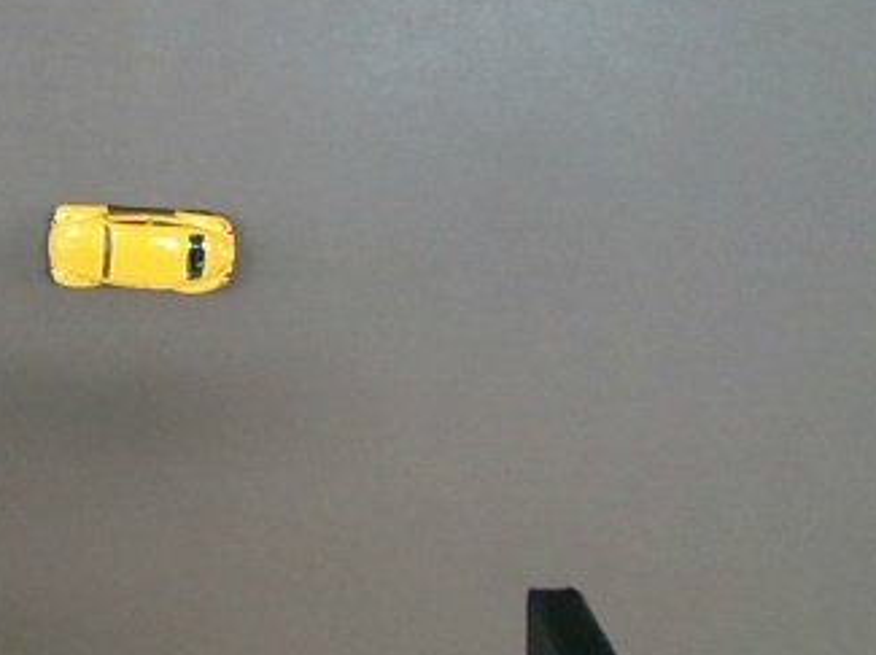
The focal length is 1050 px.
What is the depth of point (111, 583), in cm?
63.7
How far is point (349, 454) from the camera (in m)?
0.626
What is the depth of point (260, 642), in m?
0.640
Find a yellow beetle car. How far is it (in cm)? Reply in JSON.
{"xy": [138, 249], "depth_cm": 57.5}
